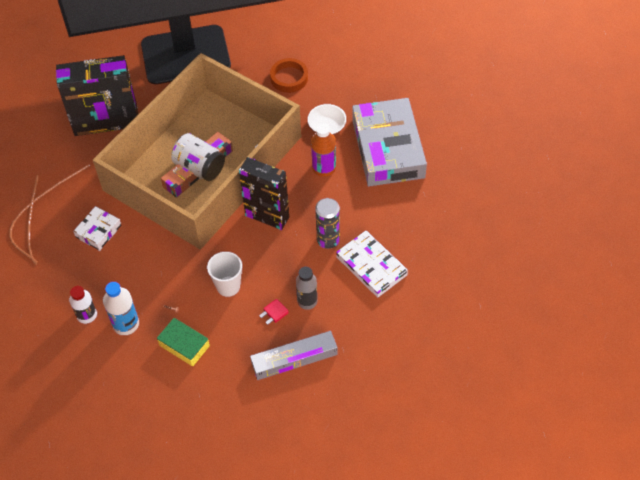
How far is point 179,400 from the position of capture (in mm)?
2214

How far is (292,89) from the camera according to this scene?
104.88 inches

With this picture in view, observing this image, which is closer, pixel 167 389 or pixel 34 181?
pixel 167 389

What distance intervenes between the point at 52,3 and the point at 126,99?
52.6cm

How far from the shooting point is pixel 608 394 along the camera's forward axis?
2.202 metres

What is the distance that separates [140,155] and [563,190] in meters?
1.023

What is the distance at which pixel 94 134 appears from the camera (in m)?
2.611

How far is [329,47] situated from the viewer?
275.6 cm

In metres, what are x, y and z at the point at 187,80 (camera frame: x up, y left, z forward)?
(0.392, 0.326, 2.580)

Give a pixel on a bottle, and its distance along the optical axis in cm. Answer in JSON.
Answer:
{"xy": [120, 309], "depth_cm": 221.2}

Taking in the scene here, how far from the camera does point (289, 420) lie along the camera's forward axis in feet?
7.166

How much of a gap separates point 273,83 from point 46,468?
3.633 ft

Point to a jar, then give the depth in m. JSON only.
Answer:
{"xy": [198, 157], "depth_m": 2.465}

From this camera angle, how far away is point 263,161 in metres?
2.475

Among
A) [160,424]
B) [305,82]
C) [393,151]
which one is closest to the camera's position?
[160,424]

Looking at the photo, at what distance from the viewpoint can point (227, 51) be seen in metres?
2.742

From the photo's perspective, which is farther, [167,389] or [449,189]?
[449,189]

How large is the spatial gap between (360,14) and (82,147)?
823 millimetres

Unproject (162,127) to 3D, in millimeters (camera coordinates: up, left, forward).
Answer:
(277, 388, 2588)
